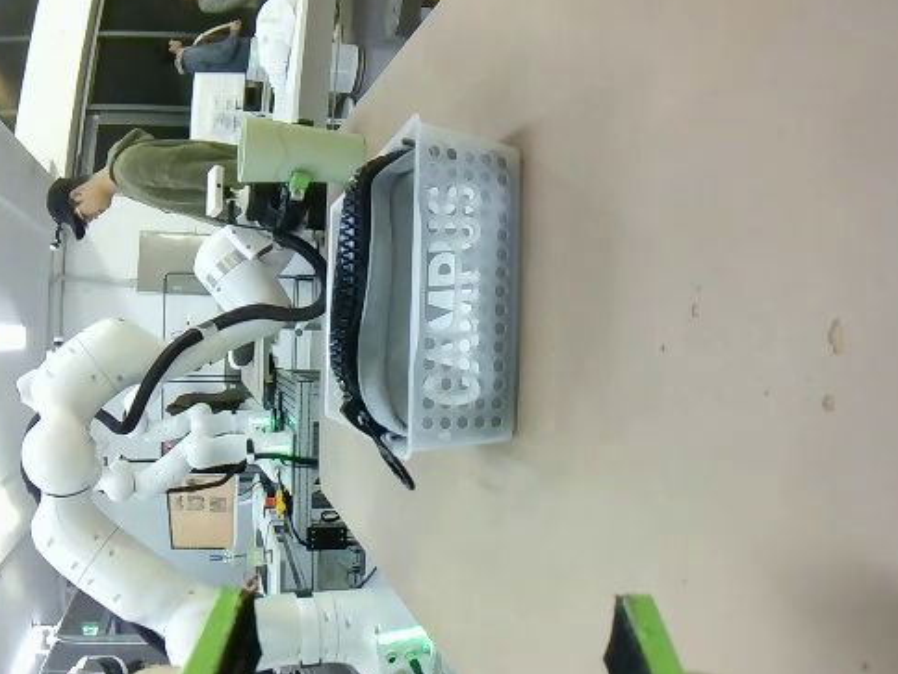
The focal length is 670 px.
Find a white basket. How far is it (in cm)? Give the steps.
Pixel: (451, 349)
Endpoints: (438, 447), (444, 131)
Apparent size = sqrt((444 - 438)^2 + (447 - 131)^2) = 316 px
Actual size: about 19.9 cm
Distance = focal length * actual size / apparent size = 670 * 19.9 / 316 = 42.2 cm
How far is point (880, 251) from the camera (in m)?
0.17
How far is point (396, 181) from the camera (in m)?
0.43
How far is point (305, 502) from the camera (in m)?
2.27
